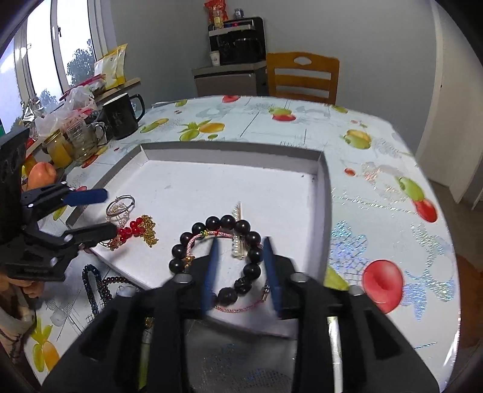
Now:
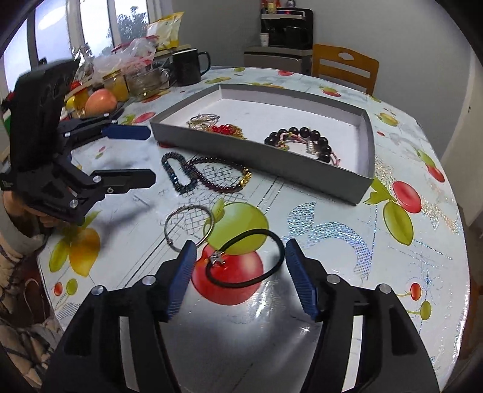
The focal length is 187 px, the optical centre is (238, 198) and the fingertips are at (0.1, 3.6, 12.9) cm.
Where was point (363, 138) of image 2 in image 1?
[320, 200]
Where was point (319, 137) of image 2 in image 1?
[247, 232]
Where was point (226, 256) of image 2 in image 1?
out of view
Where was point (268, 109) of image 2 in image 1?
[197, 172]
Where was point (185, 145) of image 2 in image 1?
[99, 256]
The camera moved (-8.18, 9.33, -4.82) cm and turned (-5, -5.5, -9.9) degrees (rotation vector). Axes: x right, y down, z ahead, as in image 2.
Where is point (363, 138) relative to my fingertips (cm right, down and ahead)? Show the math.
Same point in image 1: (320, 200)
Lens distortion: too large to triangulate
Depth ≈ 20.8 cm
Right of the camera ≈ 17.5 cm
Down from the camera ≈ -8.5 cm
Offset = (right, down, depth) − fingertips = (17.5, -8.5, 20.8) − (0.1, 3.6, 12.9) = (17.4, -12.1, 7.9) cm
Is that point where the fingertips would close? no
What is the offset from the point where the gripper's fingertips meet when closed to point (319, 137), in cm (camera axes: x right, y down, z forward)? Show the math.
Same point in image 1: (247, 232)
Lens distortion: too large to triangulate
Depth ≈ 21.1 cm
Right of the camera ≈ 10.2 cm
Down from the camera ≈ -7.7 cm
Offset = (right, down, depth) − fingertips = (10.2, -7.7, 21.1) − (0.1, 3.6, 12.9) = (10.1, -11.3, 8.2) cm
Is that point where the fingertips would close? no
